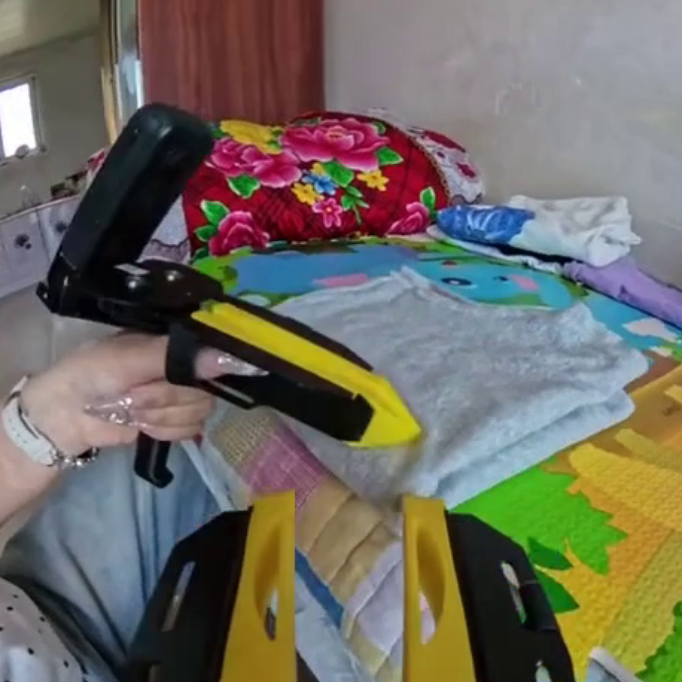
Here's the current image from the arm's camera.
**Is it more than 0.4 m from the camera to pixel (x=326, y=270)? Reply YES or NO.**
YES.

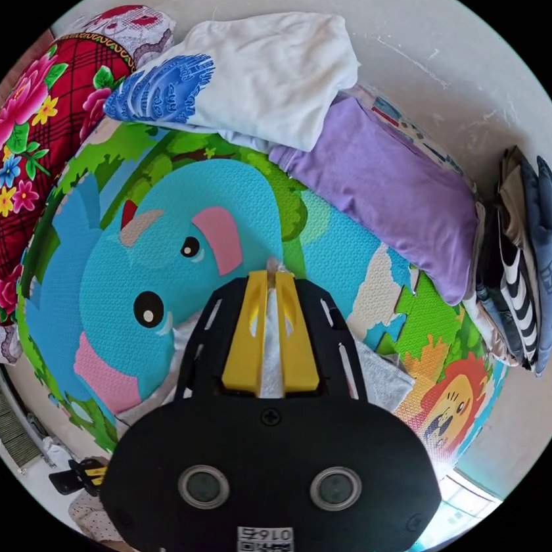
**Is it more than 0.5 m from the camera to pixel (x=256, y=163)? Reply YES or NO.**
NO.

